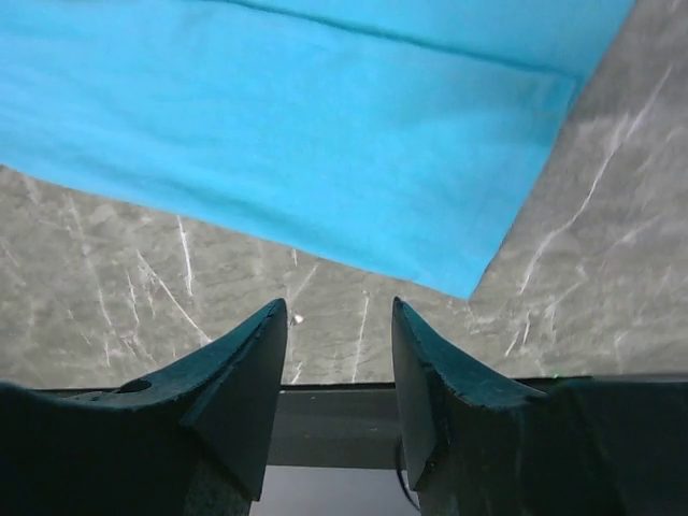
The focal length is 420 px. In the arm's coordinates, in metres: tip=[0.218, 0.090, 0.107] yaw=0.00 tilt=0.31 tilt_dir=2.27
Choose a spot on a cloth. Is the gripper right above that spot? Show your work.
Cloth: at (381, 147)
Spot straight below the gripper: (381, 184)
Error right in the image ≈ -0.001 m
Error up in the image ≈ 0.021 m
Image right, in the arm's axes = (cos(yaw), sin(yaw)) = (cos(0.00), sin(0.00)) = (1.000, 0.000)
Image up, in the arm's axes = (-sin(yaw), cos(yaw)) = (0.000, 1.000)
Move = error right × image right + error up × image up = -0.001 × (1.000, 0.000) + 0.021 × (0.000, 1.000) = (-0.001, 0.021) m
Goal = tip + move = (0.218, 0.090) + (-0.001, 0.021) = (0.217, 0.111) m
Distance to move = √((-0.001)² + 0.021²) = 0.021 m
Lined up (within 0.02 m)? 0.021 ≥ 0.02, so no
